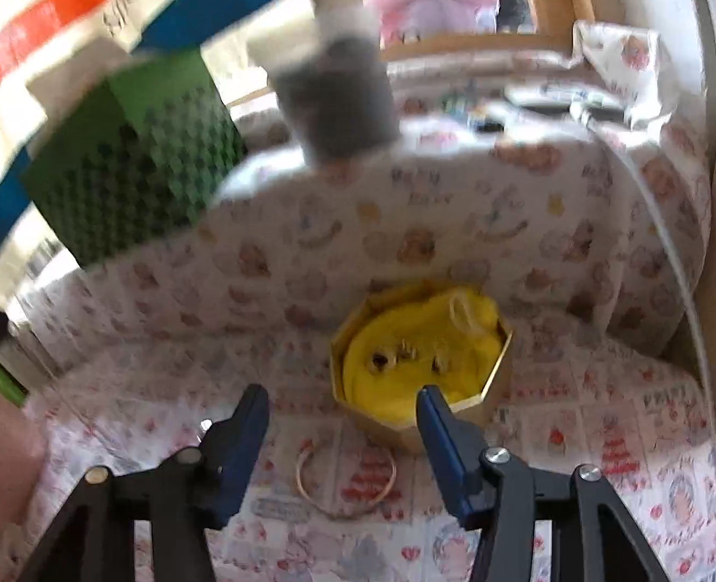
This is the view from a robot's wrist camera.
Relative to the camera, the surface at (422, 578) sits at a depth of 0.132 meters.
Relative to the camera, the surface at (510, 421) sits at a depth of 0.191 meters.
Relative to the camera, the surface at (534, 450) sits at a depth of 0.173 meters.
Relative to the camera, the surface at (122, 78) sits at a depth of 0.143 meters.
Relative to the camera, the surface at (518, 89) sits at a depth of 0.213 meters.
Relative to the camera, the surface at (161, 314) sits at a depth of 0.328 meters.
